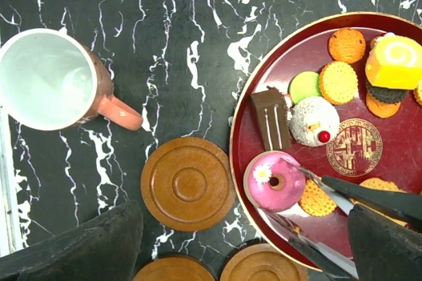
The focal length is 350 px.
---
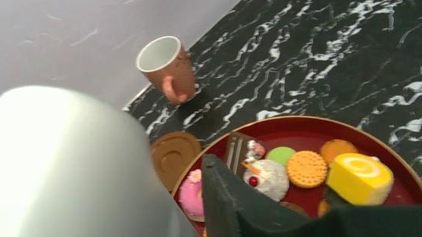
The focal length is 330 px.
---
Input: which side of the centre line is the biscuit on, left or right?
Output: right
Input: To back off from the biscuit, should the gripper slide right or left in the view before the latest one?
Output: left
